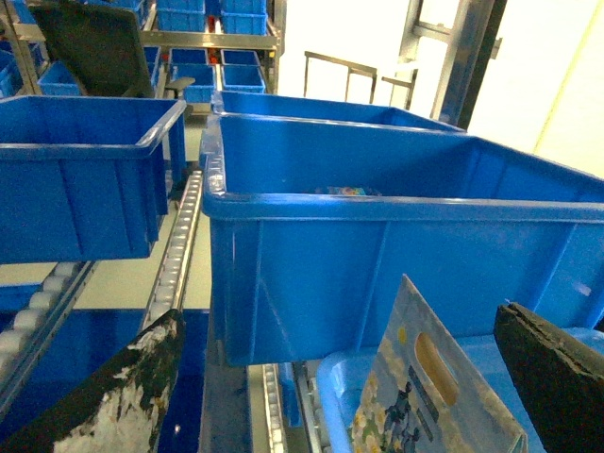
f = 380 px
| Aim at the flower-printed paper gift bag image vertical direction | down |
